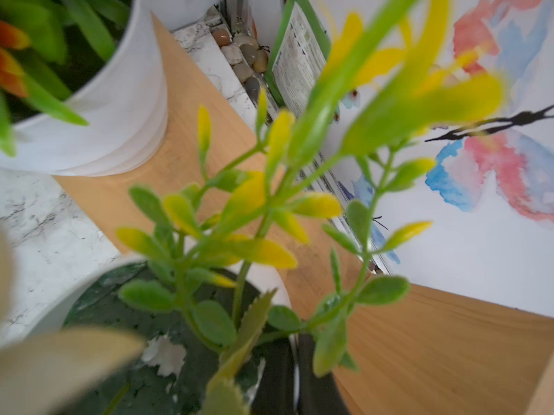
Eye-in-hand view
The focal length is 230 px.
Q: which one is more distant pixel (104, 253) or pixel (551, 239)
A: I think pixel (104, 253).
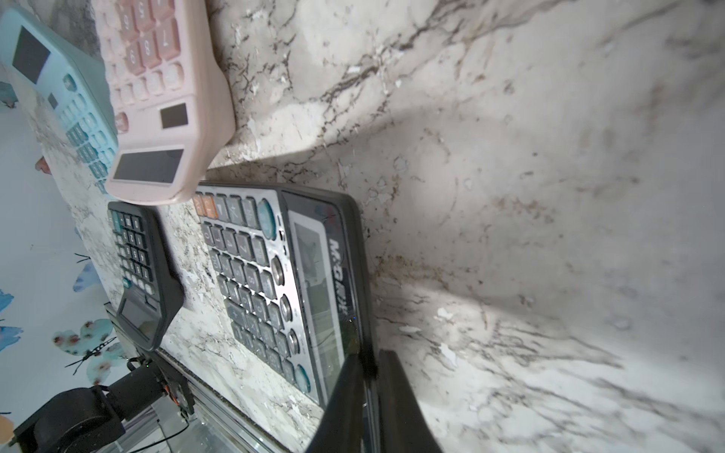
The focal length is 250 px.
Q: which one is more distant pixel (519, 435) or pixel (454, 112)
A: I think pixel (519, 435).
